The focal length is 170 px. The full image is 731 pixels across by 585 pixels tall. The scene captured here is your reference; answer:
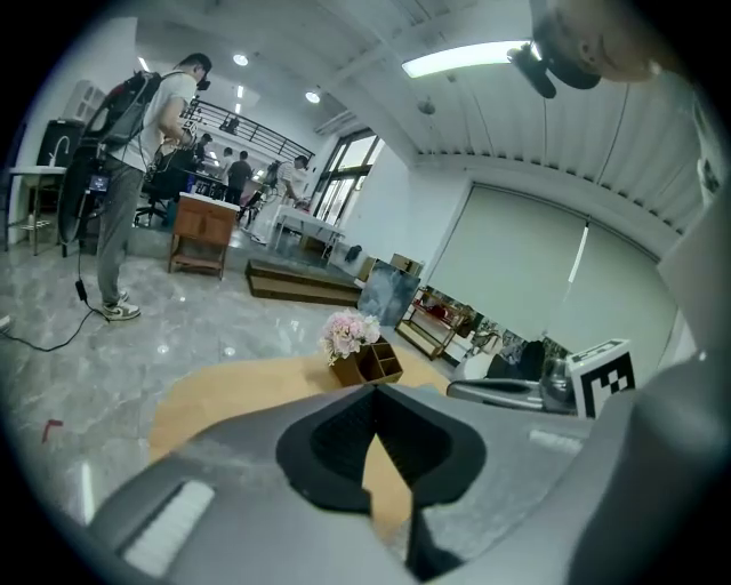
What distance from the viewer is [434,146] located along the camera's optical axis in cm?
206.5

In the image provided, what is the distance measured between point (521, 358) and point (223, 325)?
9.046 feet

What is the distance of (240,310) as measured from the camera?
1210mm

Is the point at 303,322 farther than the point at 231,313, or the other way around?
the point at 303,322

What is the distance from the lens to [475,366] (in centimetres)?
142.7

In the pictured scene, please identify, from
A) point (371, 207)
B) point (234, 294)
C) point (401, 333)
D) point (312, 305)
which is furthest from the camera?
point (371, 207)

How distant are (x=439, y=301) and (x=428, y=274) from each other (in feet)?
1.433

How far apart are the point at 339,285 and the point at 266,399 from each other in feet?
7.337

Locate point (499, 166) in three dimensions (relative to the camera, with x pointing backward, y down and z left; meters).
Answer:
(-1.585, -1.660, -1.674)

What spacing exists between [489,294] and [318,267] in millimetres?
2400

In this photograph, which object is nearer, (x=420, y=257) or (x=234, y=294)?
(x=234, y=294)

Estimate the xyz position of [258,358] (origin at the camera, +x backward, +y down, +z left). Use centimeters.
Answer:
(-90.0, 38.0, 66.4)

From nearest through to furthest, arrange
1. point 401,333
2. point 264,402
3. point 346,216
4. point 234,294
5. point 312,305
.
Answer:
1. point 264,402
2. point 234,294
3. point 312,305
4. point 401,333
5. point 346,216

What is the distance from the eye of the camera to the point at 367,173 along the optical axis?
12.390 ft

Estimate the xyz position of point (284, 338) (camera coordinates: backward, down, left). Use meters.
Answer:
(-1.186, 0.324, 0.625)

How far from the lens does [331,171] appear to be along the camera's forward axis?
482.4 centimetres

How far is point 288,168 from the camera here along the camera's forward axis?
214.3 centimetres

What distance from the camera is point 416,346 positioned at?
200.6cm

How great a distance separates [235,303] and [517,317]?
9.543ft

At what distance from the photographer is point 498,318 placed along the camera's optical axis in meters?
1.797

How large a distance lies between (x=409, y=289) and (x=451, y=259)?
757 mm

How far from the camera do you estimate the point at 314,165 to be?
17.257ft

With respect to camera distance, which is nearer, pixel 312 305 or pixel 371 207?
pixel 312 305
